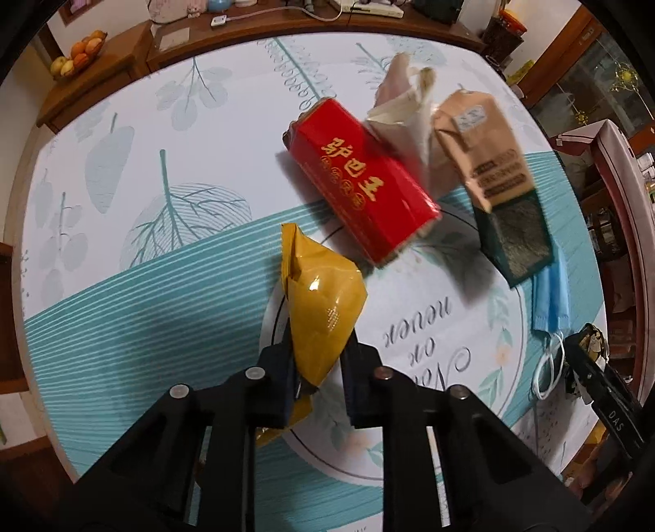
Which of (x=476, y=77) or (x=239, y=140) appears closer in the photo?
(x=239, y=140)

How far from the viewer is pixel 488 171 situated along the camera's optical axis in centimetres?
10.0

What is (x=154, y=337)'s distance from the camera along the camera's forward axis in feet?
0.42

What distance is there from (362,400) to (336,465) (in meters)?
0.10

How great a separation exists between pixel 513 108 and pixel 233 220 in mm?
402

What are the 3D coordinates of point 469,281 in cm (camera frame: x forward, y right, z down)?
(16.1, 10.8, 1.9)

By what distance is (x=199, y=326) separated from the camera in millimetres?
133

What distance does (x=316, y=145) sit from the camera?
12.2 centimetres

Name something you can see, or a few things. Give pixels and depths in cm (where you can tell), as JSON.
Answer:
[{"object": "round table", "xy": [102, 287]}, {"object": "yellow foil wrapper", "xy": [324, 299], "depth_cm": 9.5}, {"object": "red box", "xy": [364, 188], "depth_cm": 11.4}]

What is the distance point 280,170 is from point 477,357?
0.19m

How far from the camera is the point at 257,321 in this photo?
0.453ft

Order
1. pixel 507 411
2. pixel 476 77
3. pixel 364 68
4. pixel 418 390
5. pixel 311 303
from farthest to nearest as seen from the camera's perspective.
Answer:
pixel 476 77 → pixel 364 68 → pixel 507 411 → pixel 311 303 → pixel 418 390

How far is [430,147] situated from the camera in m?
0.10

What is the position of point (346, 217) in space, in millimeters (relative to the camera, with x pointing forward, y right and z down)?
(129, 13, -19)

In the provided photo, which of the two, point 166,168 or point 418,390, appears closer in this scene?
point 418,390

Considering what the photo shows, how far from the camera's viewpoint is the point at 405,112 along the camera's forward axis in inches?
3.85

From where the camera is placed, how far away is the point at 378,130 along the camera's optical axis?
0.358 feet

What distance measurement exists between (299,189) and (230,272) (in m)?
0.07
